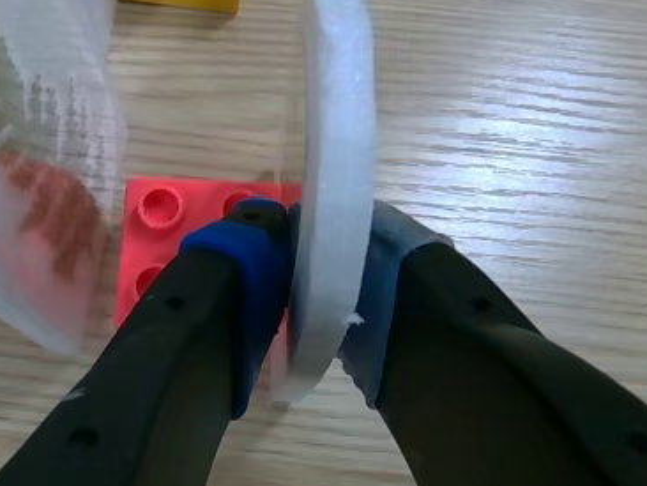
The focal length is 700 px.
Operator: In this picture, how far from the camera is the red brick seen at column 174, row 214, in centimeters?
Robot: 15.4cm, roughly.
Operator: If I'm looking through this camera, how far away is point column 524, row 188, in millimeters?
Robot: It's 187mm away.
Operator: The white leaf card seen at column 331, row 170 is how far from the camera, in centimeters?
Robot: Roughly 10.9cm.
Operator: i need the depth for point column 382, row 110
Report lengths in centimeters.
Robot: The camera is 18.8cm from point column 382, row 110.
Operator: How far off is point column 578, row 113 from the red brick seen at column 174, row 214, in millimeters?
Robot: About 116mm apart.
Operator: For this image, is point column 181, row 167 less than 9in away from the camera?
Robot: yes
